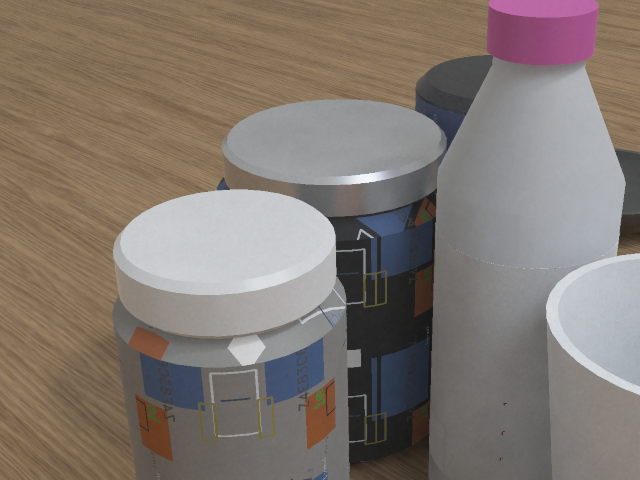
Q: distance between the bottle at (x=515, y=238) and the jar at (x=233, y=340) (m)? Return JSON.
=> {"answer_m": 0.092}
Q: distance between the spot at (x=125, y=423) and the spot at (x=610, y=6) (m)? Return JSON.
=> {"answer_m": 0.737}
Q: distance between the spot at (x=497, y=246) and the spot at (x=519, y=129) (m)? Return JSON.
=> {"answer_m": 0.034}
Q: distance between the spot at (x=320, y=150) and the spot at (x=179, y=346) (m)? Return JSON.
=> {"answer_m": 0.116}
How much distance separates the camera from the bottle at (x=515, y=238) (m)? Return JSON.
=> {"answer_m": 0.273}
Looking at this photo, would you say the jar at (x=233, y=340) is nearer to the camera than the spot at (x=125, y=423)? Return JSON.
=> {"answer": true}
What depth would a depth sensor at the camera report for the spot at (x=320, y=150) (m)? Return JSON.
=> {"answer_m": 0.322}
